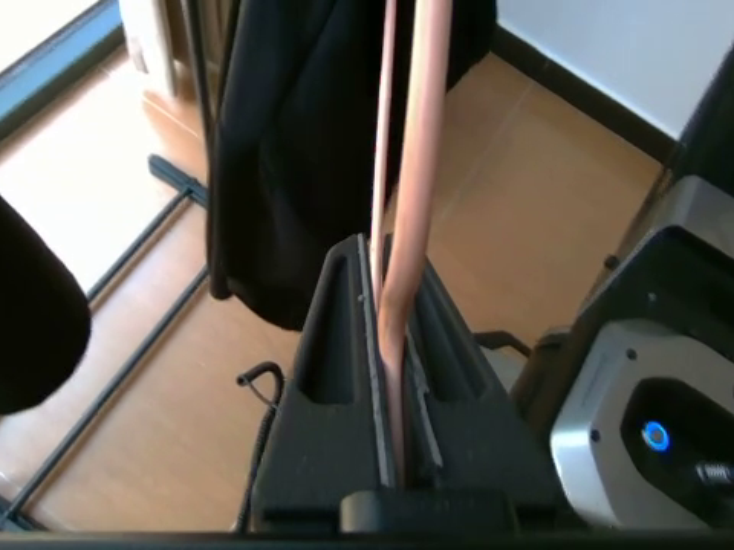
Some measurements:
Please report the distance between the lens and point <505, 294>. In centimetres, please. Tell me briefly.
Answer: Roughly 124.3 cm from the viewpoint.
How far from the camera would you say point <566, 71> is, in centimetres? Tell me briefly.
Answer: 143.0 cm.
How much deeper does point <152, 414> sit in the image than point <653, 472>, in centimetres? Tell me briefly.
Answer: Roughly 67.2 cm.
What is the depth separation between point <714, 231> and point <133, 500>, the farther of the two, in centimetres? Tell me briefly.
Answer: 56.0 cm more distance.
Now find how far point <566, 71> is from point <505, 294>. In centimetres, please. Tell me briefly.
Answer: ~68.8 cm
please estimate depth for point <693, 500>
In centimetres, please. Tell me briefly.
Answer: Roughly 30.9 cm from the viewpoint.
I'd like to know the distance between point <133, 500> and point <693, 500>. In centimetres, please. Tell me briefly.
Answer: 94.1 cm or so.
